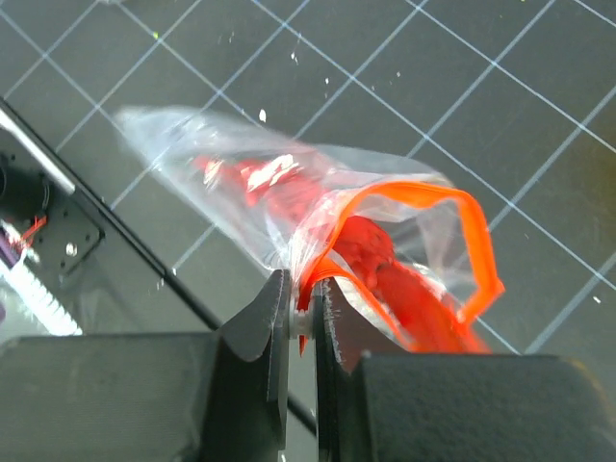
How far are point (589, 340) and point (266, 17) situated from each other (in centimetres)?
47.7

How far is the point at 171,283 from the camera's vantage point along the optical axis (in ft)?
1.330

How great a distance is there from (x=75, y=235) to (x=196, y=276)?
5.81 inches

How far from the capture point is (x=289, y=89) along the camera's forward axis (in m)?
0.417

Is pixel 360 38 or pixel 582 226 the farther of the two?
pixel 360 38

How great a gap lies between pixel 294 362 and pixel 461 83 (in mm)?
339

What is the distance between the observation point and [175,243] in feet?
1.346

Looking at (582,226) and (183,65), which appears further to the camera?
(183,65)

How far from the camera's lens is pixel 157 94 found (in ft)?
1.426

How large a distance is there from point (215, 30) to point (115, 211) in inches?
9.41

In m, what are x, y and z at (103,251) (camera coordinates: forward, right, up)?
(0.415, -0.229, -0.023)

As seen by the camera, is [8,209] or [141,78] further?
[141,78]

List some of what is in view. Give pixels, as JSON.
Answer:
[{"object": "crinkly clear plastic zip-top bag", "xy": [203, 154]}, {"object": "thin red-orange zipper strip", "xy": [481, 241]}, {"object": "glossy red plastic toy lobster", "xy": [252, 178]}]

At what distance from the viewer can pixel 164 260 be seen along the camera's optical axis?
0.409 meters

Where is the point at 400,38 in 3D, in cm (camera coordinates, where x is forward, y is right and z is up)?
(41.0, 10.0, 21.0)

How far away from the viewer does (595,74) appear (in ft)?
1.251

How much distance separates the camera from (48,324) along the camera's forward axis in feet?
1.348

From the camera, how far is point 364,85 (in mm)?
408
